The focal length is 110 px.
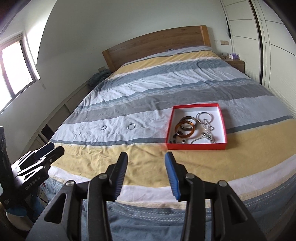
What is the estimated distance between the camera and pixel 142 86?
86.2cm

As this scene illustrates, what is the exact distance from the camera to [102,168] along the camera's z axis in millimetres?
389

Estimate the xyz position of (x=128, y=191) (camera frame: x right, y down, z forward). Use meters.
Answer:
(-0.056, 0.200, 0.297)

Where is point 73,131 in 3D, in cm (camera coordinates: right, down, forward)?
(-50.0, 4.8, 66.5)

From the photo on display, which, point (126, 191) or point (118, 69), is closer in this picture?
point (126, 191)

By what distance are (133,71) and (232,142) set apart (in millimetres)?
1394

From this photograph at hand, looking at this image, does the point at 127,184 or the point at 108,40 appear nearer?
the point at 127,184

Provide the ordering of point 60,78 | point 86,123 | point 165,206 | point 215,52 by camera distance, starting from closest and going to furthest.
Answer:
point 165,206 → point 86,123 → point 60,78 → point 215,52

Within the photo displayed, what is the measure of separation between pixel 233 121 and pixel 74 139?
2.735ft

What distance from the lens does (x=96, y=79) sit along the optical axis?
5.925ft

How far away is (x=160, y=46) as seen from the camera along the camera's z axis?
59.42 inches

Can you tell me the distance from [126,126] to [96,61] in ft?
6.542

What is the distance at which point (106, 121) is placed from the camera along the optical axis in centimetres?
64.0

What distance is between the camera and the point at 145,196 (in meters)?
0.274

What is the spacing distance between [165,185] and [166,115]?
1.040 ft

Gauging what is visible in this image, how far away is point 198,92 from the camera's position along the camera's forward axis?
57.2cm

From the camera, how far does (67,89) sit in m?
1.437
